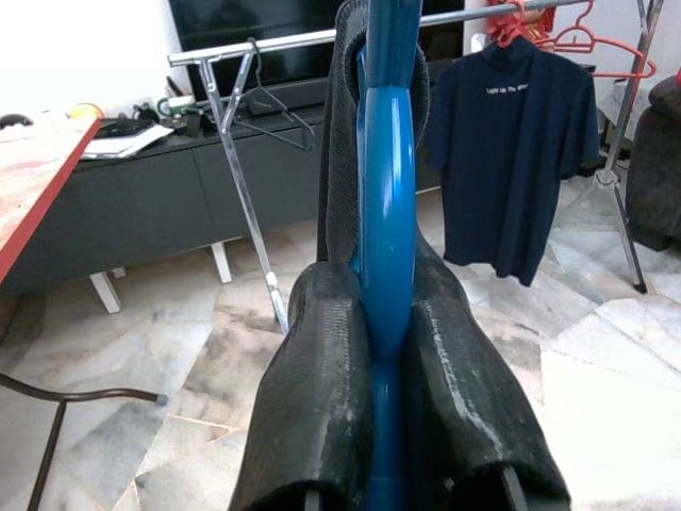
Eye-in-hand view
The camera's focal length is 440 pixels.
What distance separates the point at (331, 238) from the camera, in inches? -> About 5.2 inches
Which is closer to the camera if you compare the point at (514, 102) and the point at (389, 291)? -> The point at (389, 291)
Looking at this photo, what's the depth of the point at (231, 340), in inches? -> About 50.4 inches
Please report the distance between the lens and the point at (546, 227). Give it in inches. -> About 43.3 inches
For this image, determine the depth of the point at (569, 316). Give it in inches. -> About 48.5 inches
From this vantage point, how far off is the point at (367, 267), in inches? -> About 2.8 inches
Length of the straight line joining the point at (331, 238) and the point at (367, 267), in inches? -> About 2.4 inches
